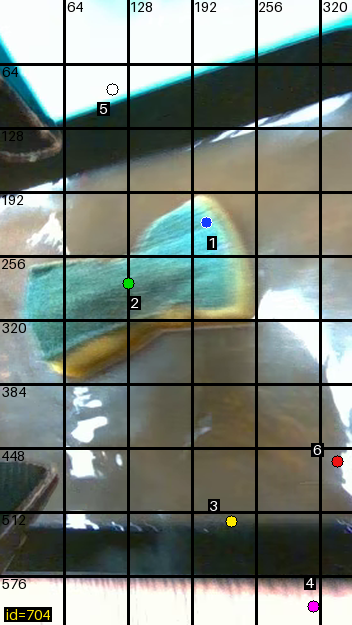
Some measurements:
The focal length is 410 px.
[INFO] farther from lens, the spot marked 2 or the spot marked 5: the spot marked 5
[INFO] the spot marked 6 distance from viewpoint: 0.16 m
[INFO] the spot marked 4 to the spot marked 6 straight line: 0.06 m
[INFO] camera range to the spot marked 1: 0.16 m
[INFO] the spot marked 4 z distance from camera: 0.16 m
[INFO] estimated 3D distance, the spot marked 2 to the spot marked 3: 0.11 m
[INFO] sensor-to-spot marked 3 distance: 0.17 m
